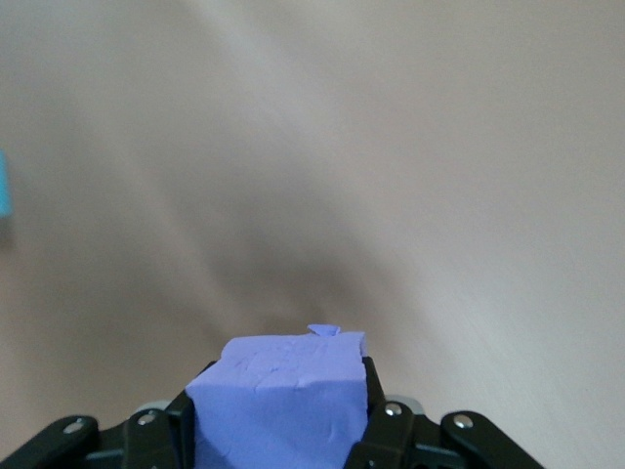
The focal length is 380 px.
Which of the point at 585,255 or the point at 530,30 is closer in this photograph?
the point at 585,255

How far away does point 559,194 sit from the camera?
23.3 centimetres

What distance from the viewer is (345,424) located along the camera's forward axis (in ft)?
0.37

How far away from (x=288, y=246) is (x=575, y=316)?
0.598 feet

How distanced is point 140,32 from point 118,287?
213mm

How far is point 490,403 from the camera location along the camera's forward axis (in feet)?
0.74

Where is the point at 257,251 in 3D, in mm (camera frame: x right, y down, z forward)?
(-41, 11, 267)

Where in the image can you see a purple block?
(279, 375)

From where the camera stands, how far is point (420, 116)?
0.846 feet

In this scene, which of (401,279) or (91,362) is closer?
(401,279)

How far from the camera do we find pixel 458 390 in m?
0.23

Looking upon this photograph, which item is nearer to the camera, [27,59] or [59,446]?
[59,446]

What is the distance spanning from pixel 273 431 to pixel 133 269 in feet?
0.70

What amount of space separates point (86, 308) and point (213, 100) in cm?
18.8

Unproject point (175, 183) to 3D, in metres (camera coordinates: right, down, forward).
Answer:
(-0.107, -0.040, 0.288)

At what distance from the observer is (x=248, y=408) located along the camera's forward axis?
11.6 centimetres

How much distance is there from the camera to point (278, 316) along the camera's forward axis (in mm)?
257

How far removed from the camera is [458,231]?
24.2cm
